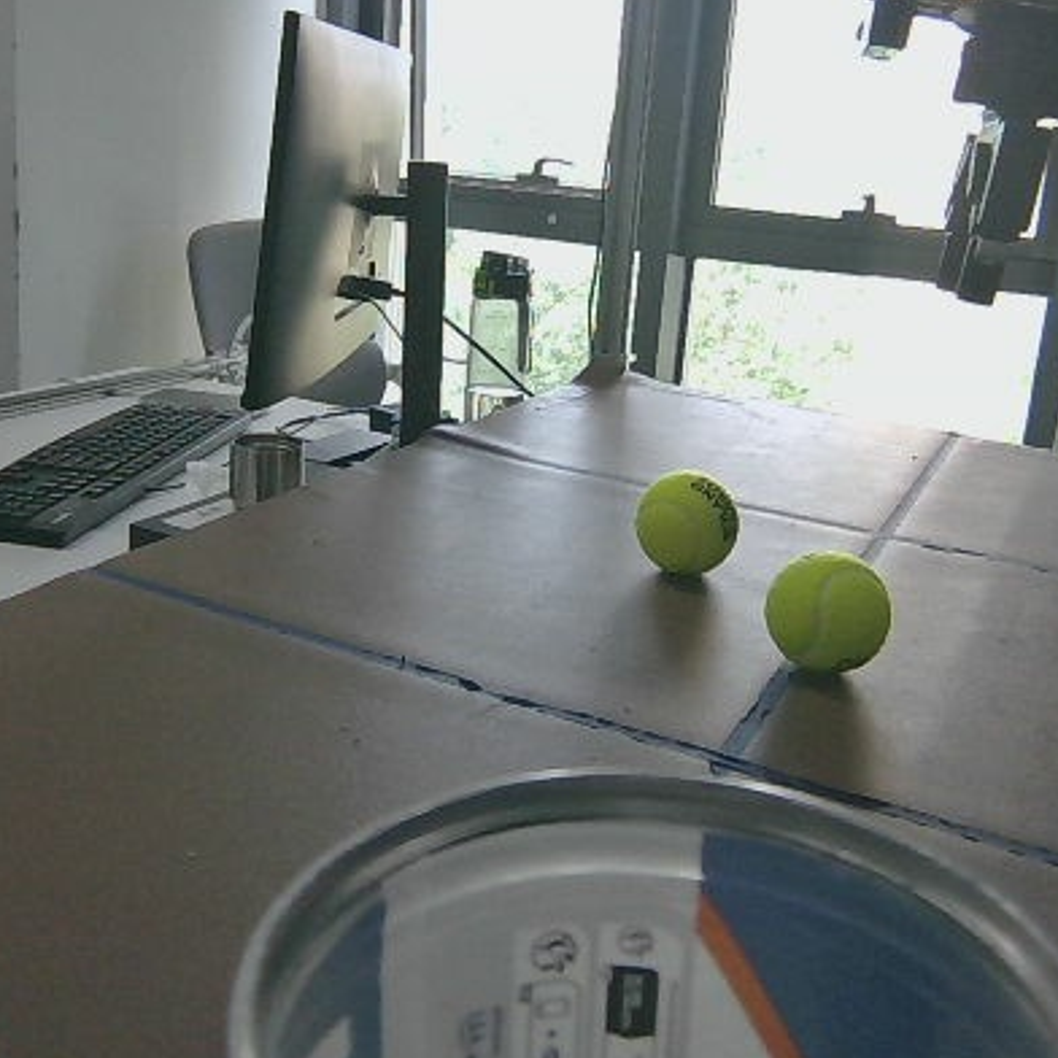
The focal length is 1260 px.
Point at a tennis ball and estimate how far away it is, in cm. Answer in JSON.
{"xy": [827, 608], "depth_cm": 67.3}
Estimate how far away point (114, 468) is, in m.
1.234
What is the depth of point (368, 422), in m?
1.531
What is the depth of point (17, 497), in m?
1.122
